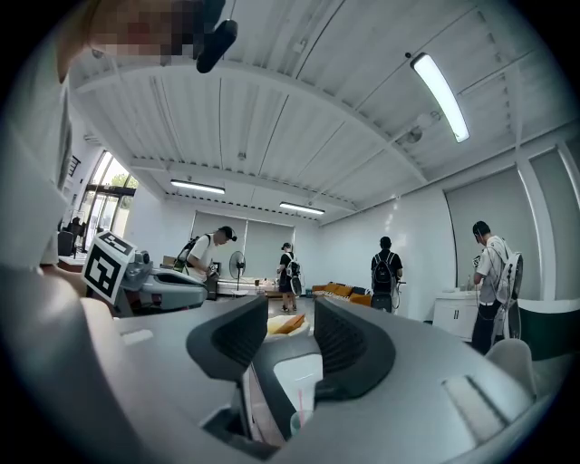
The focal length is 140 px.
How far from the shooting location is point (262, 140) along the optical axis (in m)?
1.686

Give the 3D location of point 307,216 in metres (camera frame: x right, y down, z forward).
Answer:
(0.560, -0.485, 4.778)

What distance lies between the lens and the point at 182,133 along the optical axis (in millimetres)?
1424

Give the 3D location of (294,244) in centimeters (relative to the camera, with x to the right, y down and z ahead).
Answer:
(11.1, 49.5, 468.8)

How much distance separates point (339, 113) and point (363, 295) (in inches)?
131.85

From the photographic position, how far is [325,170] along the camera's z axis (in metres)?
2.277

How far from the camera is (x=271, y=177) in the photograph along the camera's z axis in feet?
8.511

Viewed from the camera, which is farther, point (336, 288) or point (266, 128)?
point (336, 288)

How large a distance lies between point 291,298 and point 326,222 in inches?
107.56

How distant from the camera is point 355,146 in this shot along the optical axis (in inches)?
64.11

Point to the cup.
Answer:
(294, 424)

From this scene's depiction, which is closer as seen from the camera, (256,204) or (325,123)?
(325,123)

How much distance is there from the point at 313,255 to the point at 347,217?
1825 millimetres

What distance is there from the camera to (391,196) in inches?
95.62

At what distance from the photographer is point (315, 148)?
1.777 meters

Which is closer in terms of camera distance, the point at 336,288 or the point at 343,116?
the point at 343,116

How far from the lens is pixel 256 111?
1.243 metres

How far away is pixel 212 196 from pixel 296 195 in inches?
99.70
